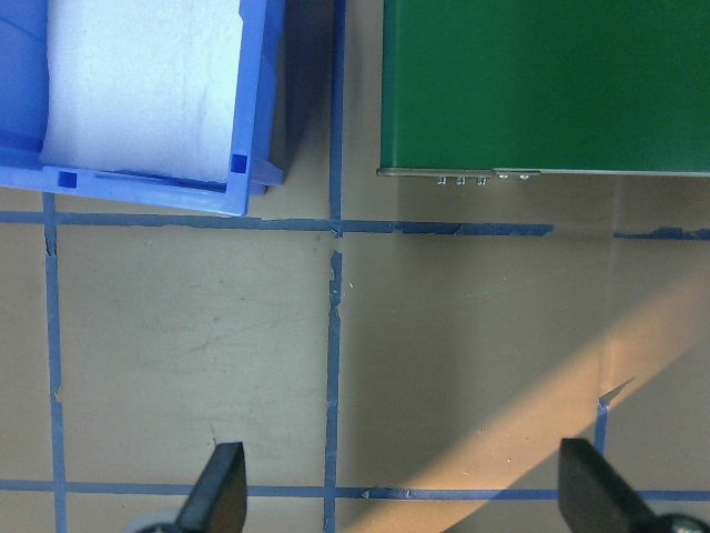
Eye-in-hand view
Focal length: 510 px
**Question:** So how far away from us is the spot at pixel 150,120 in this picture? (Unit: centimetres) A rough figure will do.
**Answer:** 40 centimetres.

**Question:** Estimate the distance from the camera to the spot at pixel 385,111. (Unit: centimetres) A rough figure will do.
**Answer:** 36 centimetres.

**Question:** Depth to the spot at pixel 651,439, please. (Unit: centimetres) A rough figure will do.
**Answer:** 46 centimetres.

